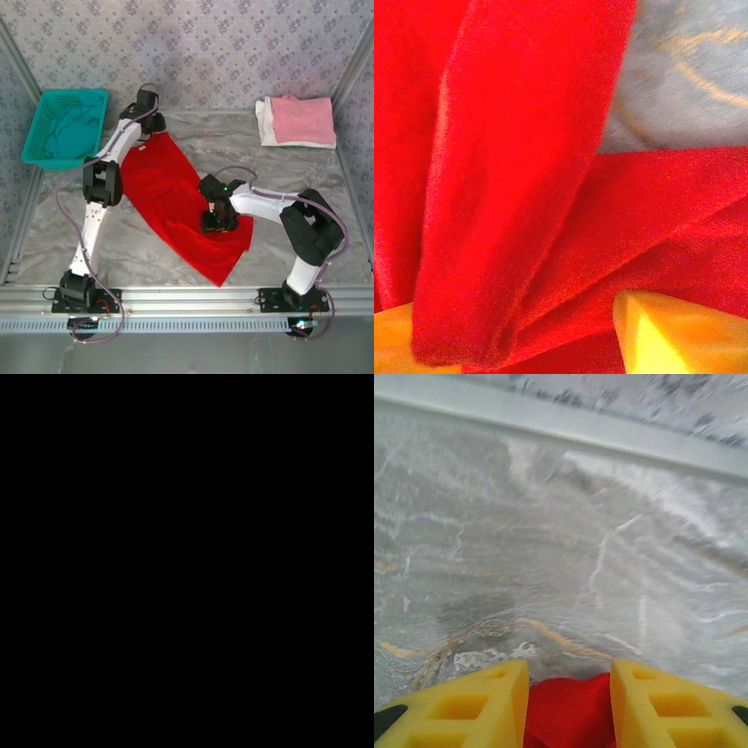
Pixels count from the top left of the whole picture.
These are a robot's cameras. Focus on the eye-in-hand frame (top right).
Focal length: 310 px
Input: Next, the distance between the red t-shirt @ (x=523, y=156) and the spot at (x=386, y=266).
Output: 50mm
Input: How far does the camera sit from the red t-shirt @ (x=523, y=156)?
Output: 69mm
Input: How far does the spot at (x=611, y=263) lie from the point of view of this shot?
Output: 77mm
Input: From the spot at (x=587, y=287), how far is the spot at (x=412, y=93)?
Output: 68mm
Input: Compute the depth of the spot at (x=412, y=323) in camera coordinates.
Output: 68mm
Input: Report the point-to-point distance between the spot at (x=651, y=266) and the spot at (x=412, y=323).
Output: 62mm
